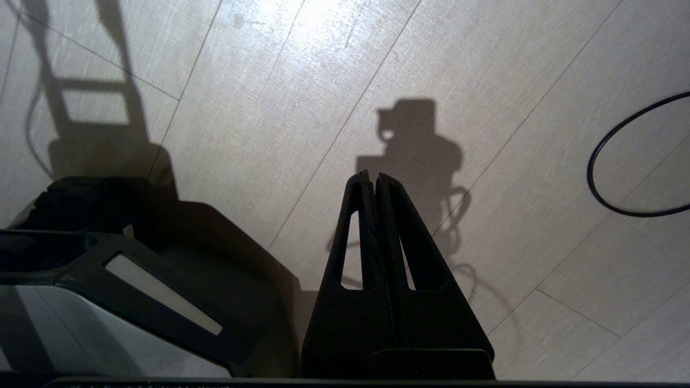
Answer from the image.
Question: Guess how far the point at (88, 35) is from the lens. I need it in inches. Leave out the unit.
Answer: 16.5

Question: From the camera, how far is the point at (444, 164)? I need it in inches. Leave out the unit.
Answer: 19.0

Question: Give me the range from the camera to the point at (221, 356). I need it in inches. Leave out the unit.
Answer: 12.5

